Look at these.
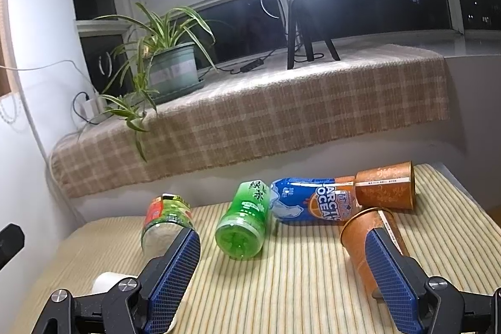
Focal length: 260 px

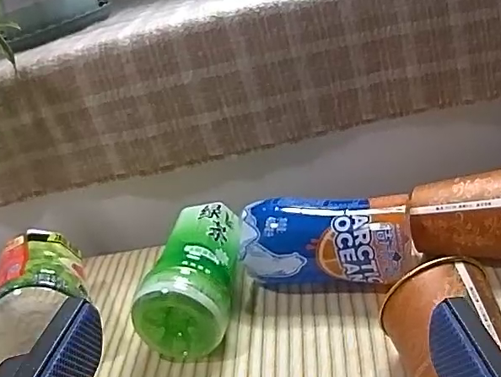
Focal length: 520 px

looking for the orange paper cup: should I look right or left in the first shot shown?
Right.
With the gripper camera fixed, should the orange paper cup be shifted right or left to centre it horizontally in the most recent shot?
Left.
